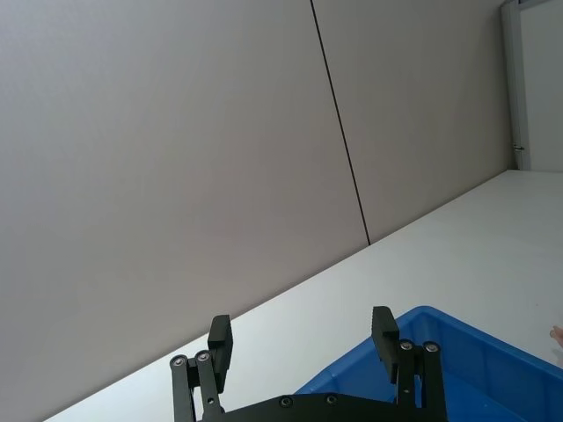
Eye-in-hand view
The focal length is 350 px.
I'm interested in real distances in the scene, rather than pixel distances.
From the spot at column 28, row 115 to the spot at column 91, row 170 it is 0.089 meters.
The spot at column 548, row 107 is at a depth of 0.664 meters.
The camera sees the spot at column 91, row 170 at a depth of 0.434 meters.
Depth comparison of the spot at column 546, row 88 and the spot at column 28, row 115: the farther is the spot at column 546, row 88.
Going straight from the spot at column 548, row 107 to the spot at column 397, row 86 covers 0.312 meters.
